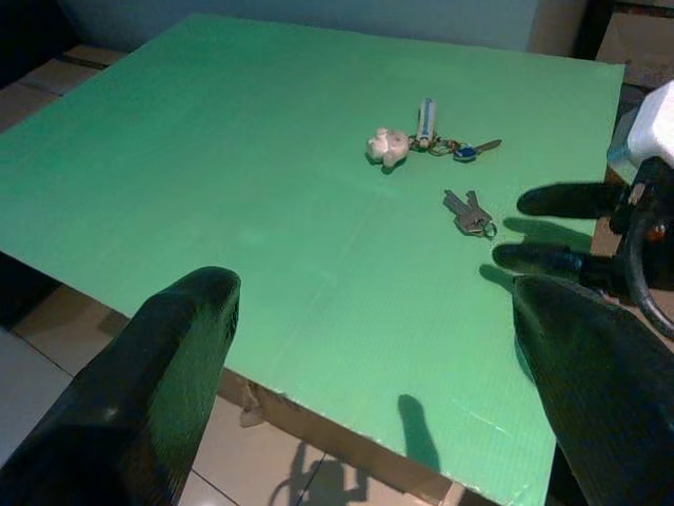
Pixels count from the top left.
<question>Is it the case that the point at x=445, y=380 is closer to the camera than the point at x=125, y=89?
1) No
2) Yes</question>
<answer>2</answer>
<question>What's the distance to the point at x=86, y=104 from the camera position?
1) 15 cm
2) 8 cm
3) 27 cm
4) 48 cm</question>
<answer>4</answer>
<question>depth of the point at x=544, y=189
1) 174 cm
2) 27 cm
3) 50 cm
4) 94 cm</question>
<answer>2</answer>
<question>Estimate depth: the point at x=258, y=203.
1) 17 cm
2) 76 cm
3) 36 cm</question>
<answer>3</answer>
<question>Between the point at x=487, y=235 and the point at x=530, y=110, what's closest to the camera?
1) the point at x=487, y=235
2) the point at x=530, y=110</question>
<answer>1</answer>
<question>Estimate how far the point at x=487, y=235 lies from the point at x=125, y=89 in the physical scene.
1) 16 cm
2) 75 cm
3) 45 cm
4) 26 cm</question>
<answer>3</answer>
